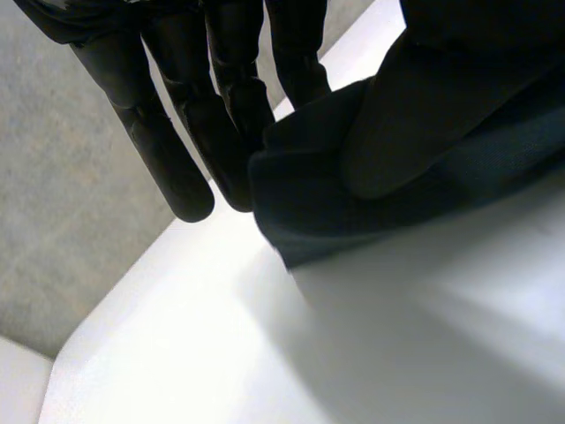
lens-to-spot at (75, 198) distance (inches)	21
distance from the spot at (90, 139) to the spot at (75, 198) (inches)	4
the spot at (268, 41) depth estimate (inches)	24
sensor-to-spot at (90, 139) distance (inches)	21
